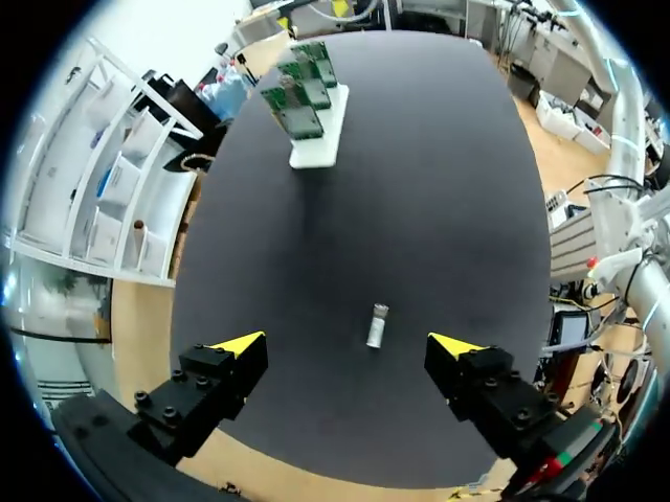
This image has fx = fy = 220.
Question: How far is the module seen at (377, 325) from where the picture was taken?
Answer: The range from the camera to the module seen at (377, 325) is 10.4 inches.

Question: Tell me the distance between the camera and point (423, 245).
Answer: The camera is separated from point (423, 245) by 11.2 inches.

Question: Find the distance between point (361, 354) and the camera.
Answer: Point (361, 354) lies at roughly 10.5 inches from the camera.

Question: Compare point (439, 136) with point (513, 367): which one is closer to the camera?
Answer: Of the two, point (439, 136) and point (513, 367), the one nearest the camera is point (513, 367).

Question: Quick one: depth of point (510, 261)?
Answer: The camera sees point (510, 261) at a depth of 9.9 inches.

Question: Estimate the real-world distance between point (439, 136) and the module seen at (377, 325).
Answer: The distance separating point (439, 136) and the module seen at (377, 325) is roughly 12.7 inches.

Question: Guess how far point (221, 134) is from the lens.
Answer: The image puts point (221, 134) at a depth of 22.4 inches.

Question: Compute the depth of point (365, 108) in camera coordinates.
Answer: The scene depth at point (365, 108) is 14.1 inches.

